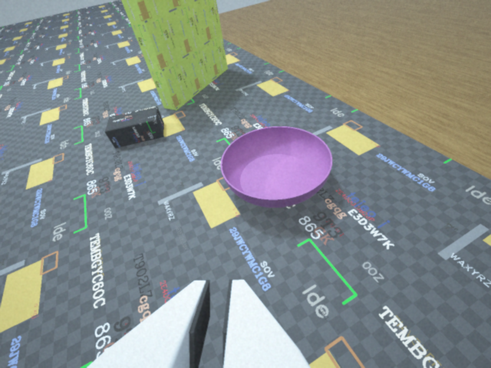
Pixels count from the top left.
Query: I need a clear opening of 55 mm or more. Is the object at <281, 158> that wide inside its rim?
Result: Yes.
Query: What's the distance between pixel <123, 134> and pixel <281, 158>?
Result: Roughly 193 mm.
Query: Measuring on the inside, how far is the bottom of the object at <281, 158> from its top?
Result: Roughly 24 mm.
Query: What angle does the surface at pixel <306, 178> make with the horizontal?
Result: Roughly 0 degrees.
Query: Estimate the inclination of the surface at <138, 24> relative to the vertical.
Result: Roughly 0 degrees.
